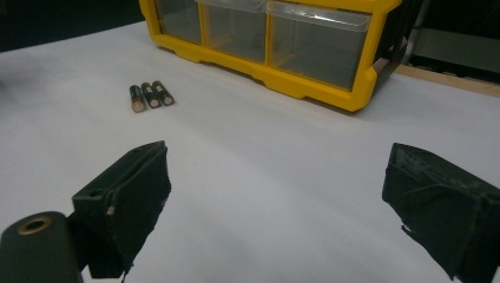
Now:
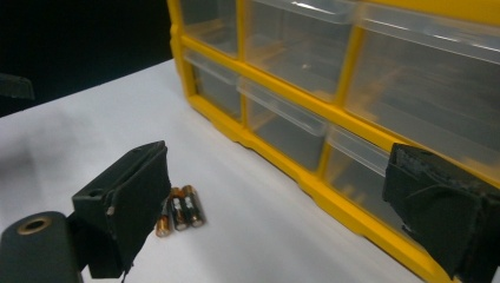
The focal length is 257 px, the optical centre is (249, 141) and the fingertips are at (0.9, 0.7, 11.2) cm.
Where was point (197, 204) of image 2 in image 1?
[167, 91]
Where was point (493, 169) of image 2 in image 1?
out of view
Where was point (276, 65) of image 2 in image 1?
out of view
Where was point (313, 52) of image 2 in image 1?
out of view
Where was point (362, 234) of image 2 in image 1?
[303, 95]
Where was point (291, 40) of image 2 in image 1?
out of view
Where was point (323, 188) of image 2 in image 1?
[271, 69]
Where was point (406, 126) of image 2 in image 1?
out of view
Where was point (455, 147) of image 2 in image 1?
out of view
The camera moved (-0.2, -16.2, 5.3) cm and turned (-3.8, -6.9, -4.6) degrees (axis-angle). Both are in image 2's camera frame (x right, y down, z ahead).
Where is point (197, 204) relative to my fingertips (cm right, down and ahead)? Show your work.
In image 1: (167, 91)
Lens distortion: small
Corrected for the turn = (167, 91) rotated by (3.8, 6.9, 4.6) degrees = (204, 70)
Shift in y = 70 - 204 = -134 px
Pixels from centre = 70 - 141 = -71 px
Depth = (focal length × move down - pixels from centre × move ahead) / shift = (257 × (-16.2) - (-71) × 5.3) / (-134) = (-4163.4 - (-376.3)) / (-134) = -3787.1 / (-134) = 28.3 cm
Right of the camera = (x - centre x) × depth / focal length = (197 - 249) × 28.3 / 257 = -5.7 cm
Down from the camera = (y - centre y) × depth / focal length = (204 - 141) × 28.3 / 257 = 6.9 cm
Offset = (right, down, depth) - fingertips = (-5.7, 6.9, 28.3) - (0.9, 0.7, 11.2) = (-6.6, 6.2, 17.1) cm
Would closing now pinch that exact spot? no
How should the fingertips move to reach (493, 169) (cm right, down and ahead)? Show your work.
In image 1: out of view, so can't triangulate
Depth by eye ≈ 15.2 cm
Right of the camera ≈ 14.6 cm
Down from the camera ≈ 1.7 cm
Offset = (right, down, depth) - fingertips = (14.6, 1.7, 15.2) - (0.9, 0.7, 11.2) = (13.7, 1.0, 4.0) cm
Would closing now pinch that exact spot? no
